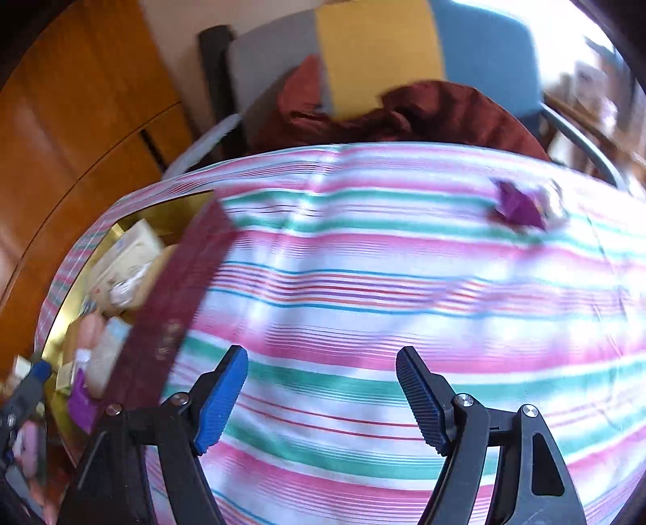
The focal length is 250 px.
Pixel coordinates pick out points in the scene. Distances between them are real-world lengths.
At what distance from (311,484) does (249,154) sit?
80.3cm

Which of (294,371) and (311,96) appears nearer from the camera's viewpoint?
(294,371)

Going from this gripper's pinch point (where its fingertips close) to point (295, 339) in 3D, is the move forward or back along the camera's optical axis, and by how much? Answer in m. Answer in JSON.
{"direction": "forward", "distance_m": 0.032}

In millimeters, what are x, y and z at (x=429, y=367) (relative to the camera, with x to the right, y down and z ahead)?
(63, 50, 130)

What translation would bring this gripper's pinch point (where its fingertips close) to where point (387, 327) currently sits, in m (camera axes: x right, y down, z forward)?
(0.040, -0.008, 0.022)

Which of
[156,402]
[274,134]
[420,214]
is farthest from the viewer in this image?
[274,134]

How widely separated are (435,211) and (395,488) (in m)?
0.215

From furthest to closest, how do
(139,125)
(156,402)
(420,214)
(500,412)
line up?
(139,125) → (420,214) → (156,402) → (500,412)

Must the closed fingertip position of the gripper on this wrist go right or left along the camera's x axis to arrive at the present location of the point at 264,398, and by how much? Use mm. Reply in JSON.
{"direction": "left", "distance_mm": 37}

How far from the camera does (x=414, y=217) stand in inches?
7.99

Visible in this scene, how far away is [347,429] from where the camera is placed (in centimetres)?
11.9

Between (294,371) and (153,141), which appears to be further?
(153,141)

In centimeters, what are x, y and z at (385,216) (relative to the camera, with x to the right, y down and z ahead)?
(5.7, -5.9, 21.1)

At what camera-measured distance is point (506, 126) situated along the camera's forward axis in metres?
0.302

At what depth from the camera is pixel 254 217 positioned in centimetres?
24.9

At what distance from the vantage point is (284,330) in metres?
0.167

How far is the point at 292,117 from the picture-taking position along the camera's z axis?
52.9 centimetres

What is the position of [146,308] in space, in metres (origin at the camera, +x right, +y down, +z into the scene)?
(-0.122, 0.018, 0.141)

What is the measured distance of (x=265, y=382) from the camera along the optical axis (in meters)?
0.148

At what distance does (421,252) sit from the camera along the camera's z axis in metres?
0.180

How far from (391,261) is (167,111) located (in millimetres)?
1414

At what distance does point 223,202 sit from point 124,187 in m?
0.949

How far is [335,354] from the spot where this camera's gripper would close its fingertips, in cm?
2.2

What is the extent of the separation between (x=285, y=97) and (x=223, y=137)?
0.491 meters

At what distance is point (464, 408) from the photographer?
2.53 inches

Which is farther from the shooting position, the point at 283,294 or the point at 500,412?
the point at 283,294

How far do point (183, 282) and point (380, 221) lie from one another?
17.3 centimetres
